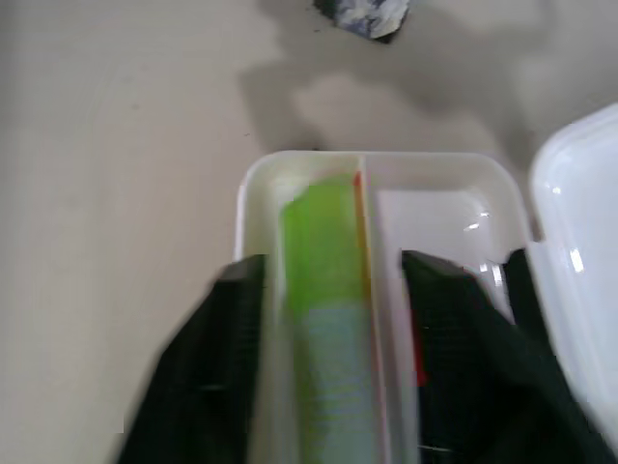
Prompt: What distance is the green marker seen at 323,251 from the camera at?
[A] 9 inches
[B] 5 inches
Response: [B]

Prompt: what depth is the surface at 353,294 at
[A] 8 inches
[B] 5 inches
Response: [B]

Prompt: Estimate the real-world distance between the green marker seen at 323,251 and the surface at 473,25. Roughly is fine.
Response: 6 inches.

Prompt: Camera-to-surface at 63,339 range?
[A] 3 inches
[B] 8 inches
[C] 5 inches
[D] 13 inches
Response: [C]

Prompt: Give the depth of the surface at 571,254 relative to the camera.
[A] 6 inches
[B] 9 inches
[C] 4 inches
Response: [C]

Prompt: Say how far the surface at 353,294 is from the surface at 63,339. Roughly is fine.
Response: 4 inches.

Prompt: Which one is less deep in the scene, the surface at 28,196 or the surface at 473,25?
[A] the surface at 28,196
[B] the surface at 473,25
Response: [A]

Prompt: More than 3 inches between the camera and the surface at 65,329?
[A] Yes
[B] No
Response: [A]

